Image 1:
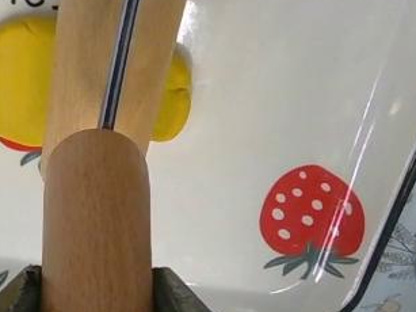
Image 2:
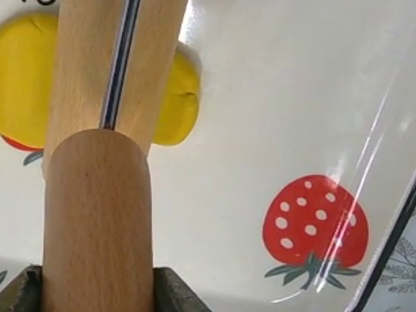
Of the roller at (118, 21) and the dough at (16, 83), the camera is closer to the roller.
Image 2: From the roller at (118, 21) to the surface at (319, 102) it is 10.2 centimetres.
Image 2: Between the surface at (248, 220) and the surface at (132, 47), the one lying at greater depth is the surface at (248, 220).
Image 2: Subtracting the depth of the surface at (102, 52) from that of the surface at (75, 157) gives -2.4 centimetres.
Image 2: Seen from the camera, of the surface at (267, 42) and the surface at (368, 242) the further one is the surface at (368, 242).
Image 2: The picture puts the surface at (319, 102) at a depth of 24.4 centimetres.
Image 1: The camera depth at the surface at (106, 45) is 17.4 centimetres.
